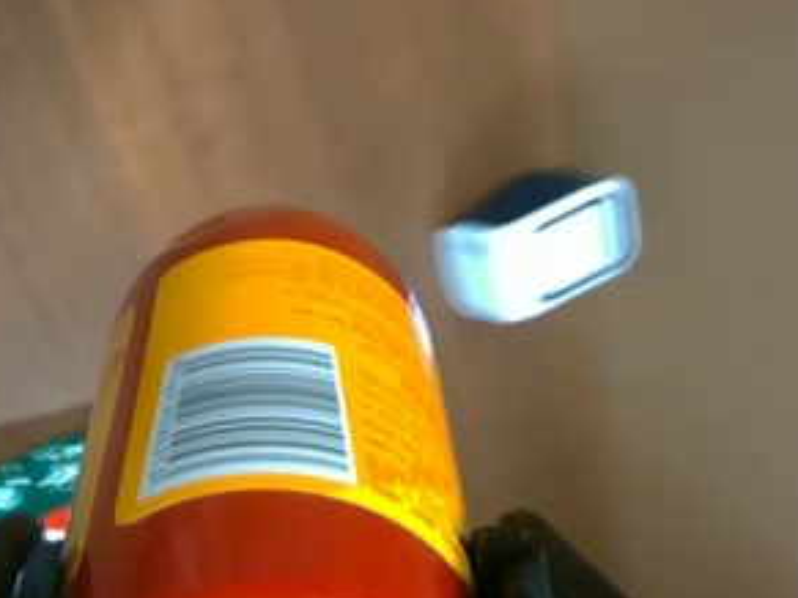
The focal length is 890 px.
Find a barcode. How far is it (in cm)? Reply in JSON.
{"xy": [253, 418], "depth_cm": 9.1}
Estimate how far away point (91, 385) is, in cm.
54.1
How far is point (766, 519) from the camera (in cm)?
79.9
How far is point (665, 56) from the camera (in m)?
0.642
